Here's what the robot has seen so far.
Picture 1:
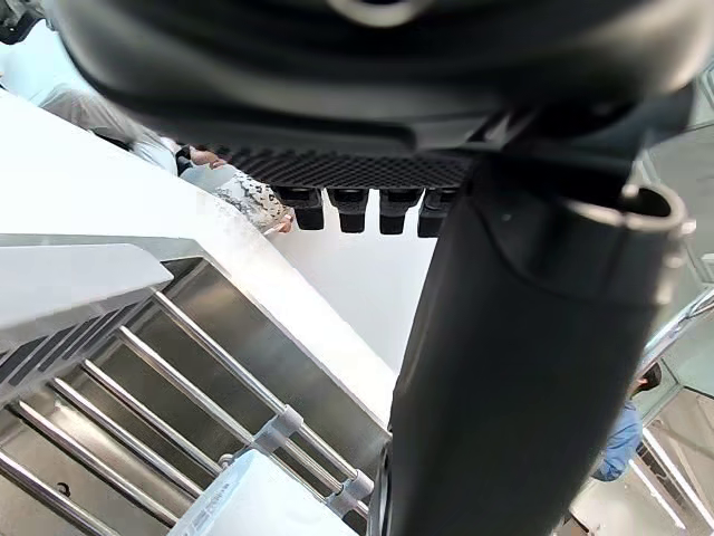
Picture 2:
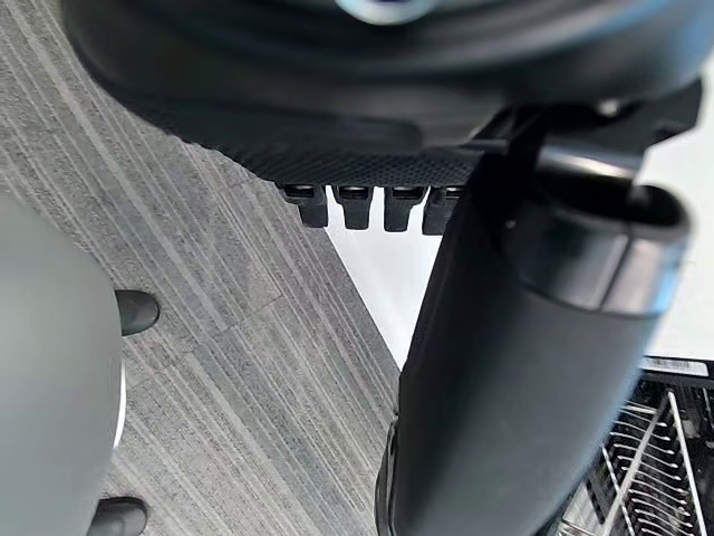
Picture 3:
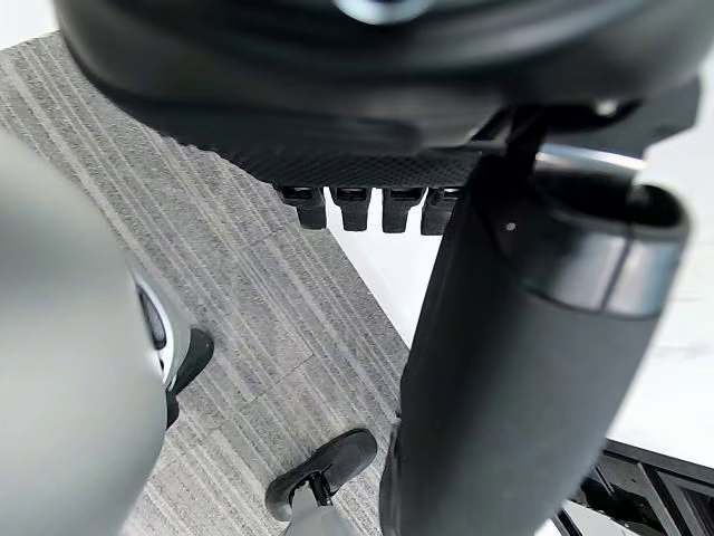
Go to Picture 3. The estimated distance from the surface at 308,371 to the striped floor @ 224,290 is 19.1 cm.
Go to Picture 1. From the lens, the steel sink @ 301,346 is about 36.4 cm away.
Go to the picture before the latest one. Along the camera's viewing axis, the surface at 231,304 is 59.1 cm out.
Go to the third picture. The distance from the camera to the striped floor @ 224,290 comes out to 54.0 cm.
